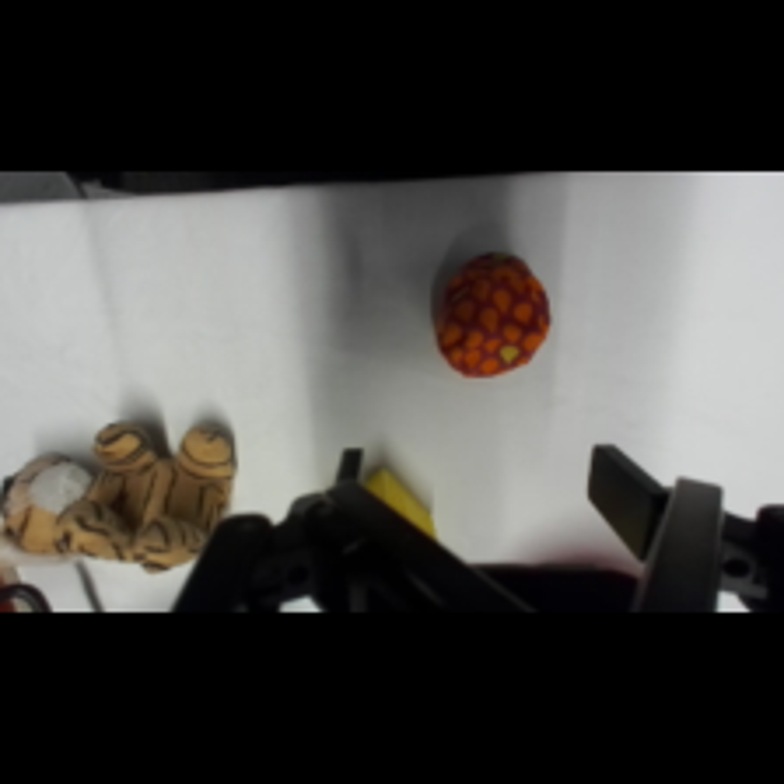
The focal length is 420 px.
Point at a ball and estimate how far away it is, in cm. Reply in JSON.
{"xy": [491, 316], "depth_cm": 22.2}
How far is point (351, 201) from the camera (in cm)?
25.0
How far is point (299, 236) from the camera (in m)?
0.254
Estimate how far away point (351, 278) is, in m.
0.262
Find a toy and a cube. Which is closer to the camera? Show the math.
Toy: pixel (131, 495), depth: about 25.7 cm
Cube: pixel (404, 498), depth: about 28.7 cm
Compare the depths: 25.7 < 28.7
Answer: toy
